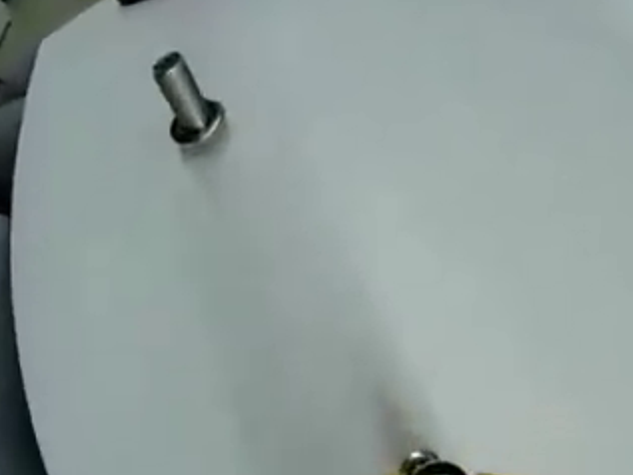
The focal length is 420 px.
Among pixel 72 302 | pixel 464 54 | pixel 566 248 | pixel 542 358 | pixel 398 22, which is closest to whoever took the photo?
pixel 542 358

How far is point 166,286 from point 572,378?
21.8cm

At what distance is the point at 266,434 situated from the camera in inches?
7.24

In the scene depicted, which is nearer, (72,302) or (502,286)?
(502,286)

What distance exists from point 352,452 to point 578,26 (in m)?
0.352

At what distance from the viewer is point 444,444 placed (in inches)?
6.56

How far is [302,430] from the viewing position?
0.182 meters

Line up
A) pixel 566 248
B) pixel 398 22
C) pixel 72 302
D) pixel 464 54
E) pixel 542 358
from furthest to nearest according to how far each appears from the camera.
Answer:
1. pixel 398 22
2. pixel 464 54
3. pixel 72 302
4. pixel 566 248
5. pixel 542 358

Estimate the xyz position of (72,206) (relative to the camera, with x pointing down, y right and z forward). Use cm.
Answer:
(-2.7, -17.9, 27.0)

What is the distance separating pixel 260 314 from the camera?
0.209m

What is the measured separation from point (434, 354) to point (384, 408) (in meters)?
0.035

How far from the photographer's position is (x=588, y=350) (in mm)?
170

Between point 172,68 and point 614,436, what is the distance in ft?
0.967

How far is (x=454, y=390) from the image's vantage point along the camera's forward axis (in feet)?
0.579

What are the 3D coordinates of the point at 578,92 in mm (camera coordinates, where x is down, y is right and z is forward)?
(-107, 171, 239)

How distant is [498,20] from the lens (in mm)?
280

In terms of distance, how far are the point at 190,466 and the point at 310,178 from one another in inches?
6.52

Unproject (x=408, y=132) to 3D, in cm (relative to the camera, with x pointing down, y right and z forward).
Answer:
(-6.3, 5.2, 24.1)

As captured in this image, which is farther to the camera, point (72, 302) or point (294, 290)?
point (72, 302)

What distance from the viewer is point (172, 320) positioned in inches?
8.55

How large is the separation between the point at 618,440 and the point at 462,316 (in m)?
0.103

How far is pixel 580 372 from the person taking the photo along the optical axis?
0.167 meters

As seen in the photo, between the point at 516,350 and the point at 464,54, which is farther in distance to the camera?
the point at 464,54
